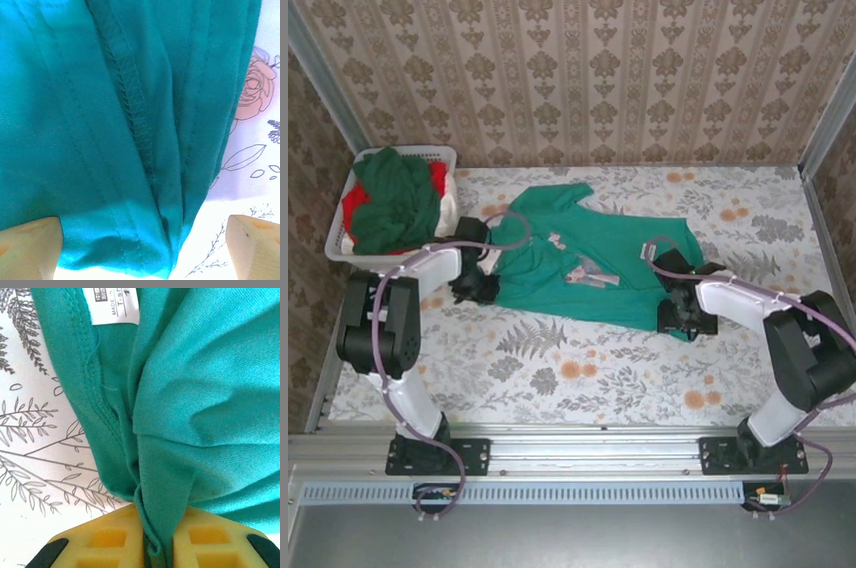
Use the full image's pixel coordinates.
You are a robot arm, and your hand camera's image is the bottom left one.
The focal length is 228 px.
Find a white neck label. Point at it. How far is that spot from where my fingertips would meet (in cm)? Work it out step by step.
Where the fingertips would meet: at (157, 511), depth: about 9.4 cm
White neck label: at (113, 302), depth: about 8.0 cm
Forward = object depth - fingertip depth = 8.0 - 9.4 = -1.4 cm
Right of the fingertips: about -1.6 cm
Down from the fingertips: about -7.9 cm
Straight-line distance = sqrt(forward^2 + right^2 + down^2) = sqrt((-1.4)^2 + (-1.6)^2 + (-7.9)^2) = 8.2 cm
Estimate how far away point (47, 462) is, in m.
0.096
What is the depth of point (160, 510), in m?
0.072
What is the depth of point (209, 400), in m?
0.083
